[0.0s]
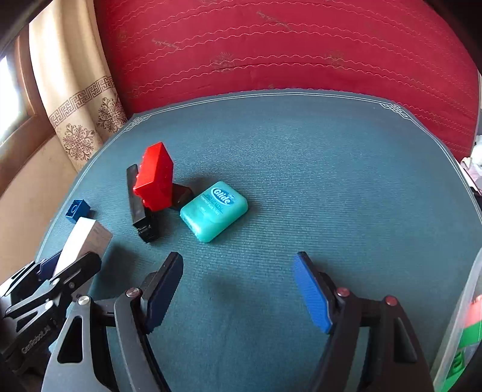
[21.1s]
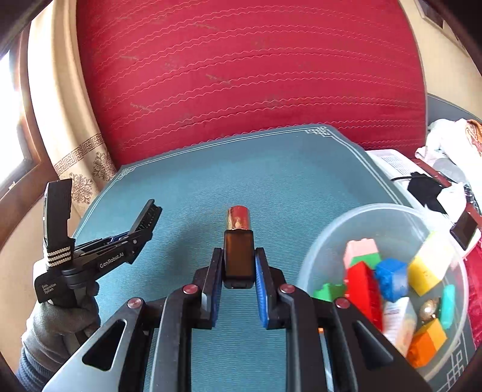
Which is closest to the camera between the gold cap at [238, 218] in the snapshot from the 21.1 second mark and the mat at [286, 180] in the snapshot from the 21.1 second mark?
The gold cap, by the look of it.
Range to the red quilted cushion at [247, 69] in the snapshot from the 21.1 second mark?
It's about 0.50 metres away.
